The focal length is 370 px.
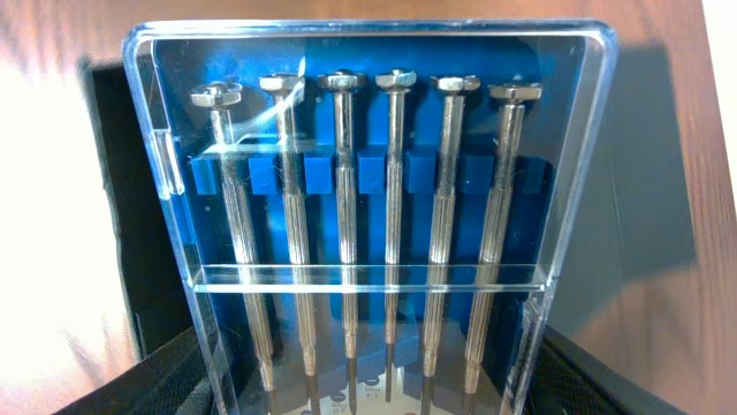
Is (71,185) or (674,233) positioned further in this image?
(674,233)

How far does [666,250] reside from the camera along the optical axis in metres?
0.330

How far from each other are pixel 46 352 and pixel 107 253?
71 millimetres

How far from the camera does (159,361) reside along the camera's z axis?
6.6cm

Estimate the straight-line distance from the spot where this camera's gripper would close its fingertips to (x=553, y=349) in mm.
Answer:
44

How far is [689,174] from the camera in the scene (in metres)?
0.335

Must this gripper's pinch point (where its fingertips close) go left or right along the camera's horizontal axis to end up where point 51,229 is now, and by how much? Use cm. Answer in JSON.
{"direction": "left", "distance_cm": 20.0}

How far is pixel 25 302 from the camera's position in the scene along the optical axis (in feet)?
0.765

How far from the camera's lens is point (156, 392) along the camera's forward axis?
0.198ft

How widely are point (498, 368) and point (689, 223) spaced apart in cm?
36.4

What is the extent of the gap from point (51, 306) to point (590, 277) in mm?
399

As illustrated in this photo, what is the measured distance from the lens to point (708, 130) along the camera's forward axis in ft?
1.112

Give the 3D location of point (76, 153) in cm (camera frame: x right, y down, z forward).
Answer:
(-18.6, -3.3, 23.8)

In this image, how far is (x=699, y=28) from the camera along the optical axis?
0.337 metres

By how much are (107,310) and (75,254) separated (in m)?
0.042

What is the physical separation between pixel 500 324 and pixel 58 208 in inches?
10.81

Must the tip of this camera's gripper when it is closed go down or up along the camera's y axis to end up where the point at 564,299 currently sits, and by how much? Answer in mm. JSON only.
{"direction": "down", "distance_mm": 43}

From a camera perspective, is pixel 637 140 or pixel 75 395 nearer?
pixel 75 395

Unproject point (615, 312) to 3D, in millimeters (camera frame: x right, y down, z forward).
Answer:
(217, 93, 320)

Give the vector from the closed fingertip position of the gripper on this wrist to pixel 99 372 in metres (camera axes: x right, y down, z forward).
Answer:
(-0.173, 0.074, 0.147)

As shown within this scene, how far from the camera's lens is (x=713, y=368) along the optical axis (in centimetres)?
34.1

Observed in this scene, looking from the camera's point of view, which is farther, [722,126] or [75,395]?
[722,126]

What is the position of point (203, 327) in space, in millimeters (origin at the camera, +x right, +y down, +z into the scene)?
(-33, 25, 76)

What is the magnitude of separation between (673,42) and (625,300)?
23.4cm

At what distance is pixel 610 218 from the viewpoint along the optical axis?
0.318 meters
